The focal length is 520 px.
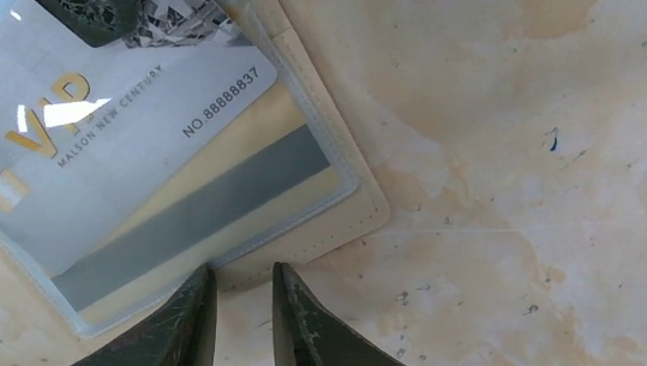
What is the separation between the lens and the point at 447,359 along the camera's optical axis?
6.82 inches

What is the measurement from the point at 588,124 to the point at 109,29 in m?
0.127

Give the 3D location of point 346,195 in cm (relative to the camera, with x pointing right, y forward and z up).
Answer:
(0.6, 14.9, -0.3)

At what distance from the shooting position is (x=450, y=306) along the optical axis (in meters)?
0.166

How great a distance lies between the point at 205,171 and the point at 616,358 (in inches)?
5.83

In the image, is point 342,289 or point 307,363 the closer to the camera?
point 307,363

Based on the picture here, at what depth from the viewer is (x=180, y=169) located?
137 mm

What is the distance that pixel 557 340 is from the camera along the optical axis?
0.576ft

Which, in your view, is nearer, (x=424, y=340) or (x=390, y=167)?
(x=390, y=167)

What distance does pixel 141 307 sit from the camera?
150mm

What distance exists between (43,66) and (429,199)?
0.357 feet

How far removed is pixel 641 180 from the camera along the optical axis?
0.524 ft

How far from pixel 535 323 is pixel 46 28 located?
0.166 meters

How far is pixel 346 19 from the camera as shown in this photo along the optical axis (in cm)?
13.3

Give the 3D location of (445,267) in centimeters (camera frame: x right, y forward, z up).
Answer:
(3.6, 16.1, -2.5)

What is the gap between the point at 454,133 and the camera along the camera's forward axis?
0.484 ft

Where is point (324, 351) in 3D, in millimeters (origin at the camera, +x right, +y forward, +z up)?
(0, 84, -27)

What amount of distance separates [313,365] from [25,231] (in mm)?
102

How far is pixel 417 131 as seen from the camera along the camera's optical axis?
146mm

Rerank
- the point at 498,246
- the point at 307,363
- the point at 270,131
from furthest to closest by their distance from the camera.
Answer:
the point at 498,246 → the point at 270,131 → the point at 307,363

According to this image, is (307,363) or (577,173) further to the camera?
(577,173)

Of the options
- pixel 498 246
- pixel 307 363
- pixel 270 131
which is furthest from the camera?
pixel 498 246

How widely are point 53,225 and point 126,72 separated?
1.92 inches
